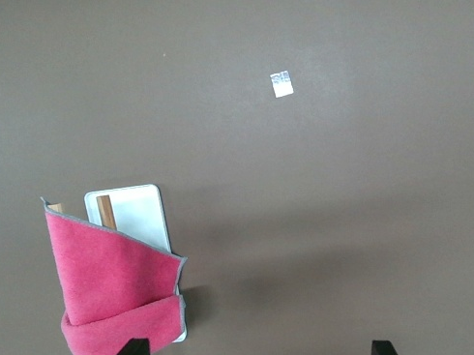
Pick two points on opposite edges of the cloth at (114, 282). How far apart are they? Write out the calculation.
True span ≈ 14.5 cm
Opposite edges: (61, 290), (180, 273)
Apparent span = √((180 − 61)² + (290 − 273)²) = 120 px
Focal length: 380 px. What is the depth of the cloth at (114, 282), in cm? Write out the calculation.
Distance = focal length × true span ÷ apparent span = 380 × 14.5 ÷ 120 = 45.9 cm
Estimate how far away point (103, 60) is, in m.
0.488
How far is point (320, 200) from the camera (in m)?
0.518
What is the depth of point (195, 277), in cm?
54.0
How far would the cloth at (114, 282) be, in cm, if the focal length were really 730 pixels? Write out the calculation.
Distance = focal length × true span ÷ apparent span = 730 × 14.5 ÷ 120 = 88.2 cm
